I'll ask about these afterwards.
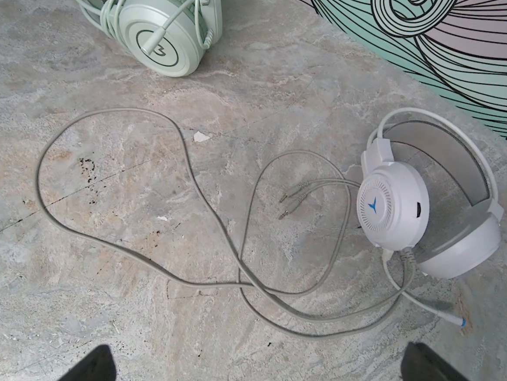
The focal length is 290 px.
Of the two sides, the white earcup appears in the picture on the left.
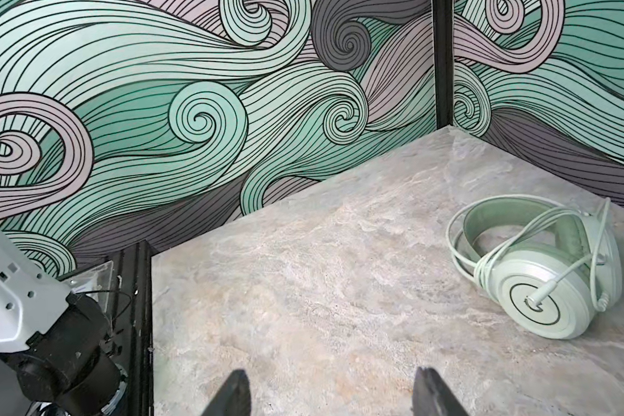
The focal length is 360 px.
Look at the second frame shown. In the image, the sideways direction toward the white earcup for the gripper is right.
